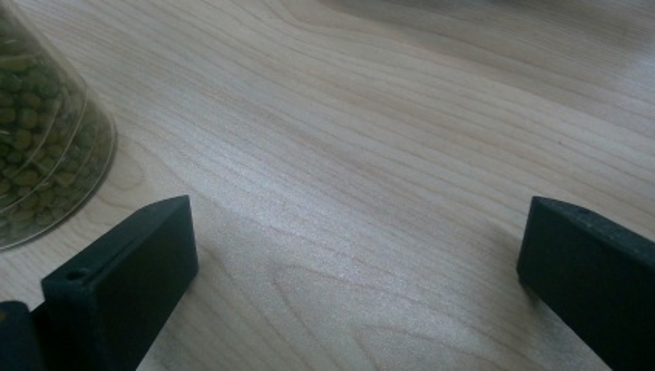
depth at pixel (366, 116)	0.107 metres
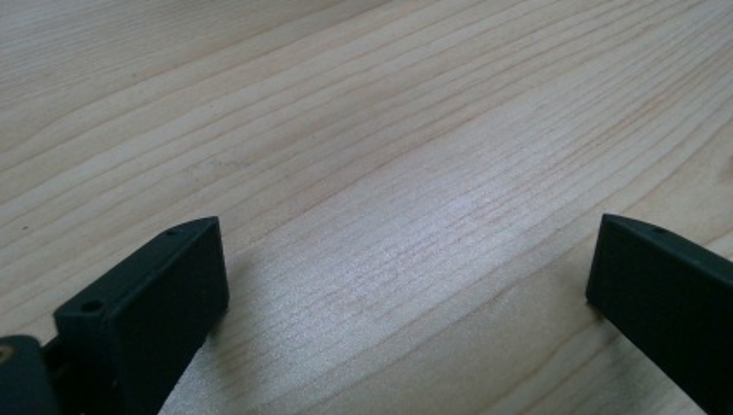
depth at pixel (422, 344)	0.106 metres
